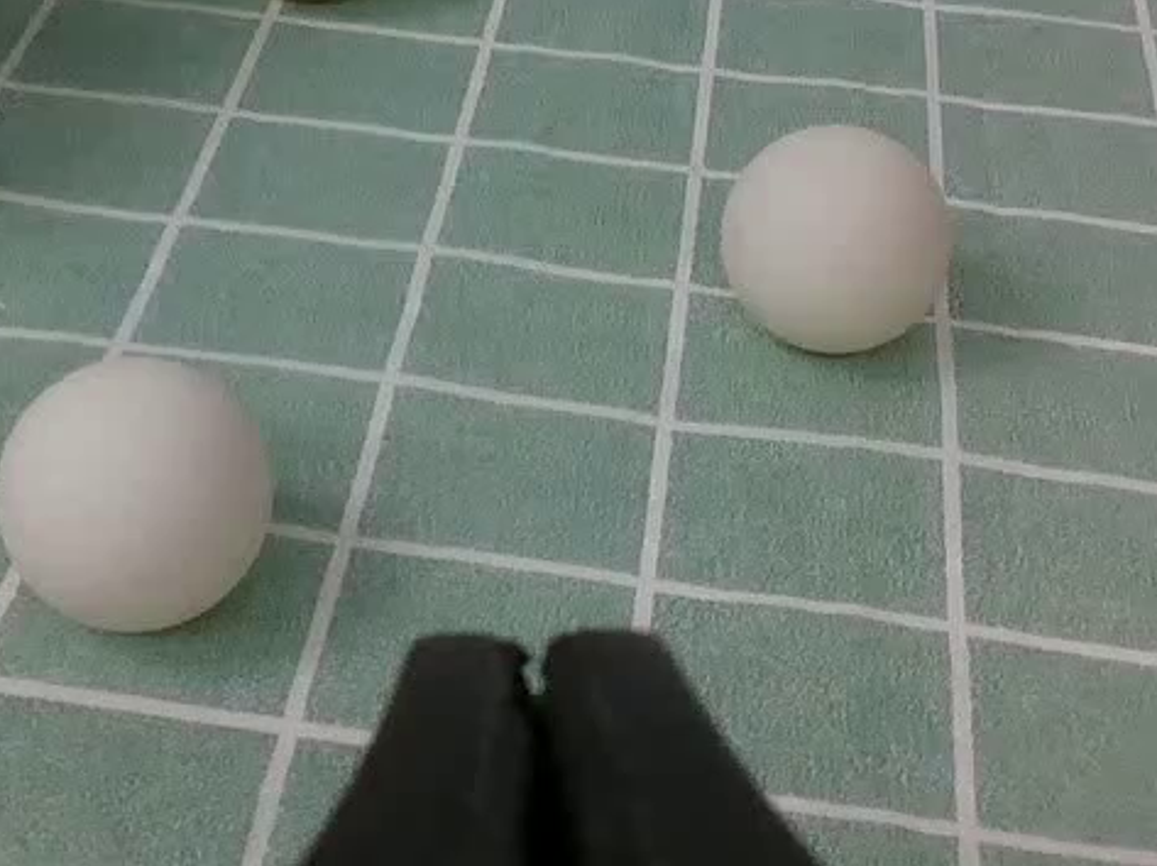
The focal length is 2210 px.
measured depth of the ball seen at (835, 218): 38 cm.
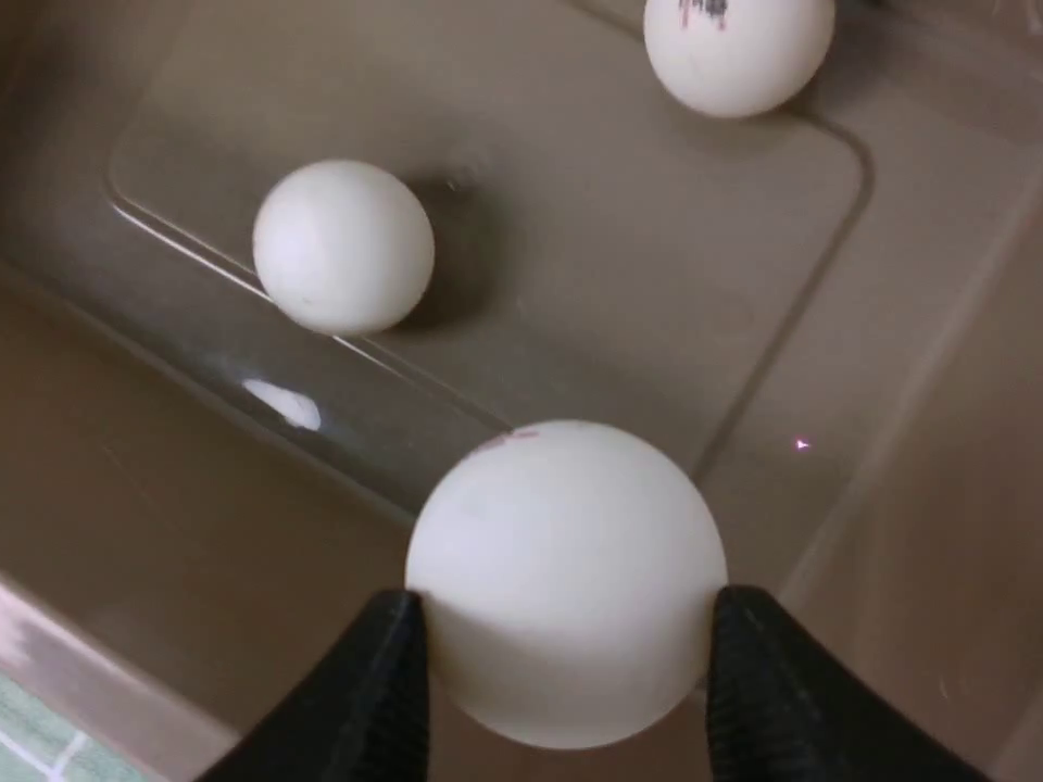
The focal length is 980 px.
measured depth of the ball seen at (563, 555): 11 cm.
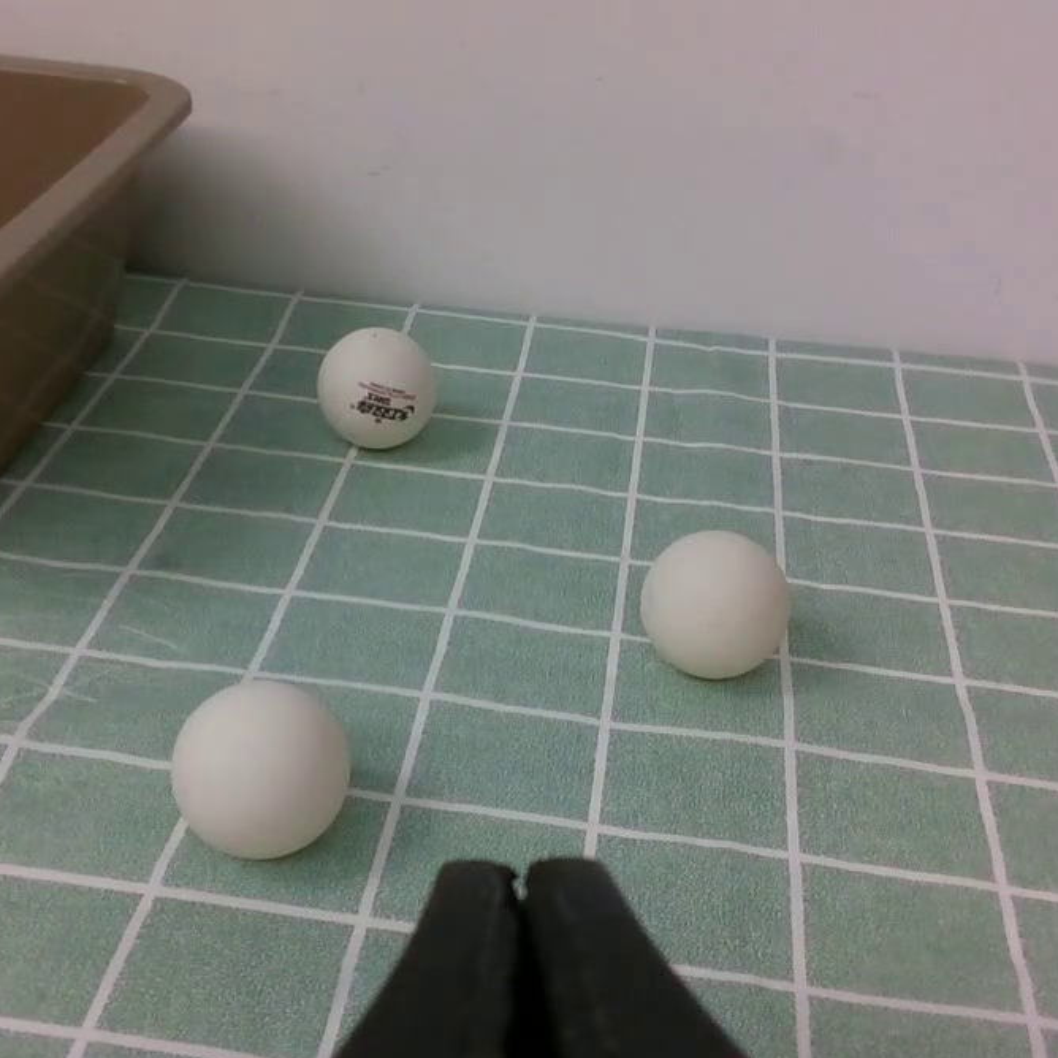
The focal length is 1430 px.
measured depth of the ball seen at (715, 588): 38 cm.
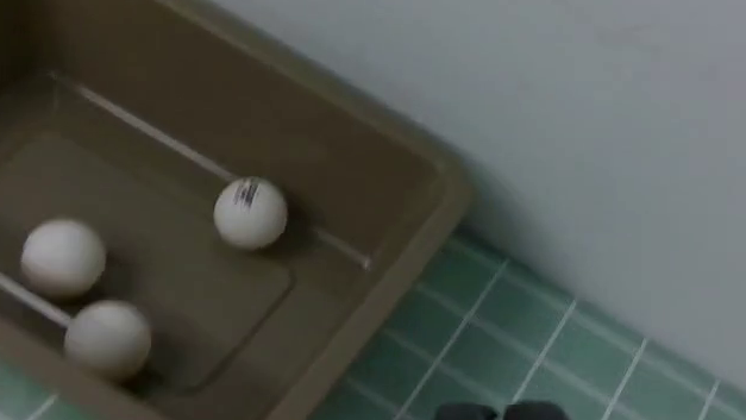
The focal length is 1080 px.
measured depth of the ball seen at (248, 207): 55 cm.
